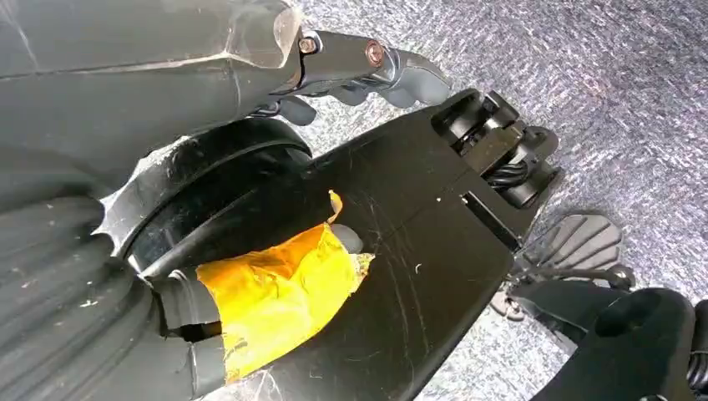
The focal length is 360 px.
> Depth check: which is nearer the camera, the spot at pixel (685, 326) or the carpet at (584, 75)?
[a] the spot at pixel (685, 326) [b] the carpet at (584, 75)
[a]
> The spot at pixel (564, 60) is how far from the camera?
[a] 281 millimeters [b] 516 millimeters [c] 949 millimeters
[b]
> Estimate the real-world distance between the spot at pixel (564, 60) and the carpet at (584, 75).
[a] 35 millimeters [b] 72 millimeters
[a]
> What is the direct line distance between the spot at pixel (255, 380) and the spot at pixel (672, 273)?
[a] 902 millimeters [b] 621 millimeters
[b]
